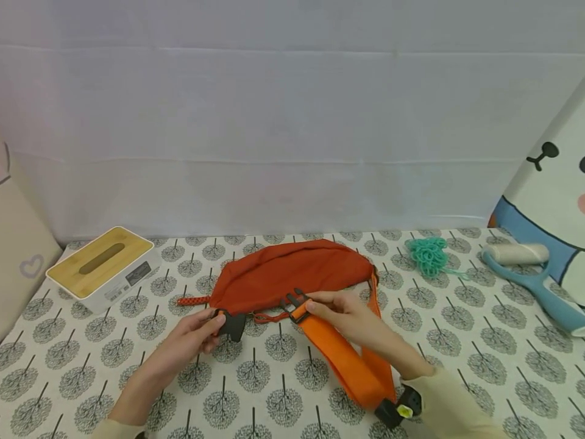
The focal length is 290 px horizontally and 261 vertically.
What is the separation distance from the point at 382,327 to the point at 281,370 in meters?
0.18

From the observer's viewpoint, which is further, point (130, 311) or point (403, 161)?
point (403, 161)

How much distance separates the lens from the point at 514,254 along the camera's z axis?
591 mm

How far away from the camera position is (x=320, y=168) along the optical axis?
0.56 metres

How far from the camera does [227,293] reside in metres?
0.49

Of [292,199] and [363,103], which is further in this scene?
[292,199]

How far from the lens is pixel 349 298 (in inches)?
15.64

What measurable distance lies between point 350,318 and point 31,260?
0.60 meters

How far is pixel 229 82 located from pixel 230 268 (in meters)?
0.35

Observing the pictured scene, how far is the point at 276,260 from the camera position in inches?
21.93

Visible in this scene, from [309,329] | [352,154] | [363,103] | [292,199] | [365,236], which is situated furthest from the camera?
[365,236]

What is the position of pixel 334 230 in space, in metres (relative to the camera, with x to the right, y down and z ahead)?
(0.094, 0.027, 0.672)

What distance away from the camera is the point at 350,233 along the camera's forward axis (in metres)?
0.68

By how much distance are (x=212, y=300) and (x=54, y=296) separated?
315 mm

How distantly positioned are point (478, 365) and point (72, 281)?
673 millimetres

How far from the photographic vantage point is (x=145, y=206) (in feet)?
1.91

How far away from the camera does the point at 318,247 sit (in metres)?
0.58

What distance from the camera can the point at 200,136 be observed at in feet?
1.58

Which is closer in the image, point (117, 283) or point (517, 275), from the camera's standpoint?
point (117, 283)

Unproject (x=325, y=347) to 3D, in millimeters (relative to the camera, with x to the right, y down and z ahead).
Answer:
(43, 188, 391)

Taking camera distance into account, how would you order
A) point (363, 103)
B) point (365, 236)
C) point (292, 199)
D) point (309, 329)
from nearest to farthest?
1. point (309, 329)
2. point (363, 103)
3. point (292, 199)
4. point (365, 236)

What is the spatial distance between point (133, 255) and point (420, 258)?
54.6cm

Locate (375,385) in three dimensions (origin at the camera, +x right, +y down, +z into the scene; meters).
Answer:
(0.102, 0.227, 0.370)
